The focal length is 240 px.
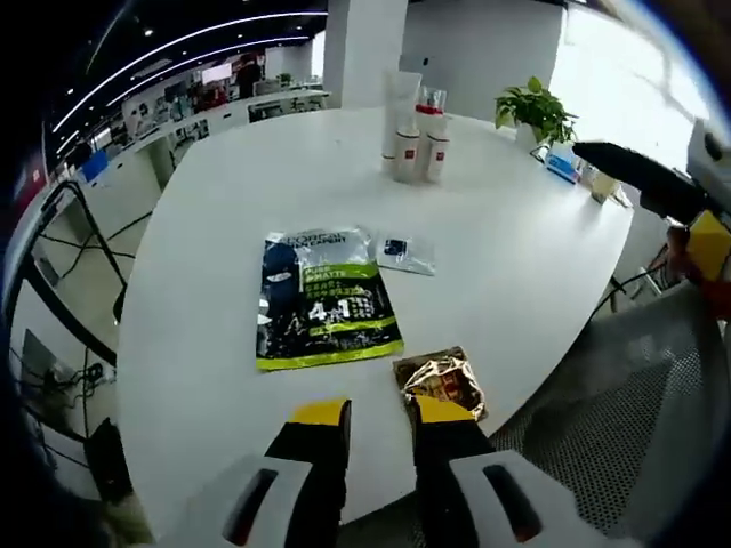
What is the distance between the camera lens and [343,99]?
2027 millimetres

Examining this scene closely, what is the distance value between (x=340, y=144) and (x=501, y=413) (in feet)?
1.870

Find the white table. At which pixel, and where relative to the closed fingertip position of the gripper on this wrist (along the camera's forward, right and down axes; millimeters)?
(205, 263), offset (94, -188, -79)

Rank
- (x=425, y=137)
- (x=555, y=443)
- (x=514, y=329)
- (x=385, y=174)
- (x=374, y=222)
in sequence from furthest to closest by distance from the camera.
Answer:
(x=385, y=174) → (x=425, y=137) → (x=374, y=222) → (x=514, y=329) → (x=555, y=443)

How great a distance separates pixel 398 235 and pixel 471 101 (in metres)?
2.926

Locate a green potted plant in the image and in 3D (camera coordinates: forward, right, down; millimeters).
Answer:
(533,111), at (649, 670, -759)

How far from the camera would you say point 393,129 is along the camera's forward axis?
0.309m

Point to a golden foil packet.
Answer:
(440,380)

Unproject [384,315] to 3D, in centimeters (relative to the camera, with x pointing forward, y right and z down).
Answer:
(19.8, 0.6, 2.2)

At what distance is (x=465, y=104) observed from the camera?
208.2 cm

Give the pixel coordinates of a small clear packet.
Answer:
(404, 252)

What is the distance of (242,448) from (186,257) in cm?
22.4

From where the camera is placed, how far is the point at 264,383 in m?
0.152

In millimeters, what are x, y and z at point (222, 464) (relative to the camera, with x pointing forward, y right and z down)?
(106, -105, 119)

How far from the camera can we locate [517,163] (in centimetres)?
59.4

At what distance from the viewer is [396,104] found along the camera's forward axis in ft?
0.930

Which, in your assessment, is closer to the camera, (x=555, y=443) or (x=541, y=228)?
(x=555, y=443)

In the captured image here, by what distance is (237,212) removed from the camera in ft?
0.918

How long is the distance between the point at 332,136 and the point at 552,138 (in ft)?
3.025

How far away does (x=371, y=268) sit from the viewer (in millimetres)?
229

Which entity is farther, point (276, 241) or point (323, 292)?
point (276, 241)
